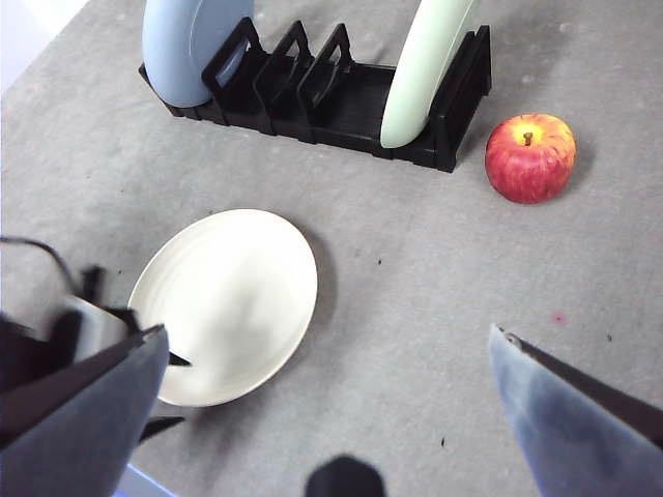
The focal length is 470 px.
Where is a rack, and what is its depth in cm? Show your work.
Pixel: (342, 104)
Edge pixels: (317, 142), (341, 24)
Apparent span = √((341 - 317)² + (142 - 24)²) = 120 px
Real span ≈ 12.6 cm
Depth = focal length × real span / apparent span = 470 × 12.6 / 120 = 49.4 cm
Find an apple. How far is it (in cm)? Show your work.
Pixel: (530, 157)
Edge pixels: (530, 114), (530, 203)
Apparent span = 203 - 114 = 89 px
Real span ≈ 7.5 cm
Depth = focal length × real span / apparent span = 470 × 7.5 / 89 = 39.6 cm
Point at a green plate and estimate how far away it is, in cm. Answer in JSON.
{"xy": [425, 67], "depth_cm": 34.5}
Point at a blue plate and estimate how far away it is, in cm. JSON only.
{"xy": [192, 47], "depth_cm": 48.9}
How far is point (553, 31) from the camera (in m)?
0.514
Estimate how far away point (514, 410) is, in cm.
11.8
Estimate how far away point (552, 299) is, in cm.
37.9
